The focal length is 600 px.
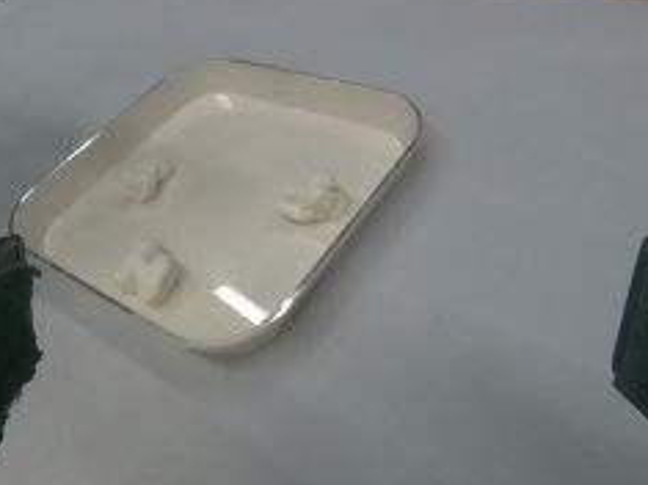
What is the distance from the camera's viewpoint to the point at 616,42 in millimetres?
304

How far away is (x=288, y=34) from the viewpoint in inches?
14.43

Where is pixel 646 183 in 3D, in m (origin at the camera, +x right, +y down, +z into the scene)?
(0.122, -0.023, 0.240)

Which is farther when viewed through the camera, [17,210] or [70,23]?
[70,23]

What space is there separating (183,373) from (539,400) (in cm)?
11.7

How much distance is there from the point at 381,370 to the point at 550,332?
5.5 centimetres

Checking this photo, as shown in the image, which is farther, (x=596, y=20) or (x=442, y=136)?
(x=596, y=20)

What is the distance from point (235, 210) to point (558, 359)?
0.14 metres

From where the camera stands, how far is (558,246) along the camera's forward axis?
8.88 inches

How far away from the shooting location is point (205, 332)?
22.0cm

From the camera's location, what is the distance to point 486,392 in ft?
0.63

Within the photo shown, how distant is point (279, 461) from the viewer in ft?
0.61

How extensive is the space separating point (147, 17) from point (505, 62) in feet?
0.84

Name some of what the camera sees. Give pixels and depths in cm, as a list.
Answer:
- tray [409,125]: 26.6 cm

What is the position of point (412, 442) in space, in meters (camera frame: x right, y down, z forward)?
(0.026, 0.060, 0.185)

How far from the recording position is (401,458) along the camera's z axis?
0.18 metres

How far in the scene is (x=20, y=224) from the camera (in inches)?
10.26

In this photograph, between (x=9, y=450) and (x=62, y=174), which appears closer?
(x=9, y=450)
